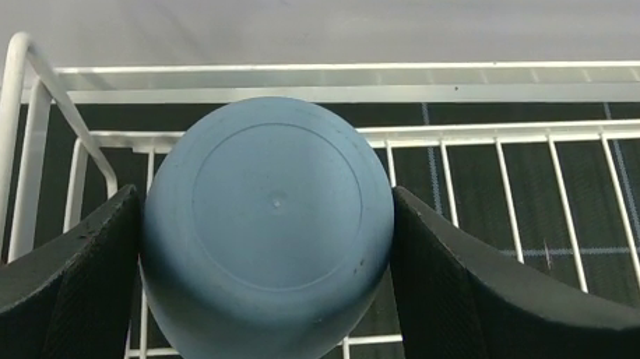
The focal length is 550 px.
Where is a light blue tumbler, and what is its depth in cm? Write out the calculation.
Location: (268, 217)
Edge pixels: (144, 232), (388, 248)
Size in the image = √((388 − 144)² + (248 − 232)²) = 245 px
Real size ≈ 5.5 cm
Distance from the camera = focal length × real size / size in the image = 550 × 5.5 / 245 = 12.3 cm
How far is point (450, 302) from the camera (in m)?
0.095
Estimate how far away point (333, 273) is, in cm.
11.7
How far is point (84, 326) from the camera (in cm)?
9.7
